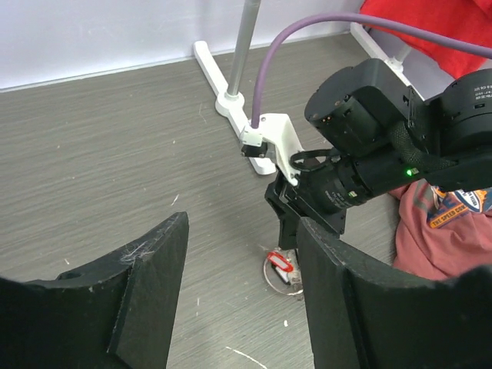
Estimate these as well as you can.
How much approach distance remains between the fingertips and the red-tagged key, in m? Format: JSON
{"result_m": 0.144}

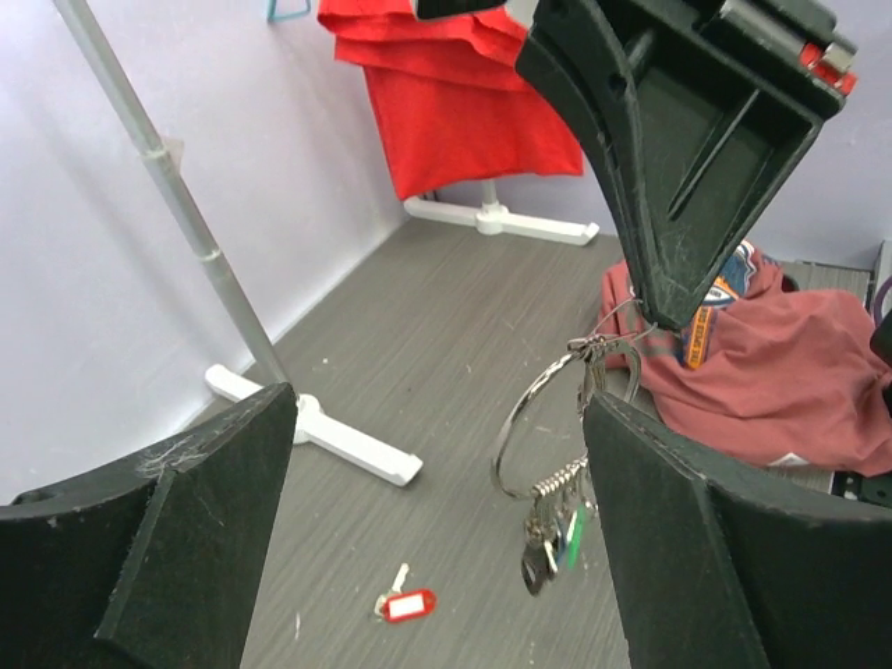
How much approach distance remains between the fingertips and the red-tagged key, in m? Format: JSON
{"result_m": 0.041}

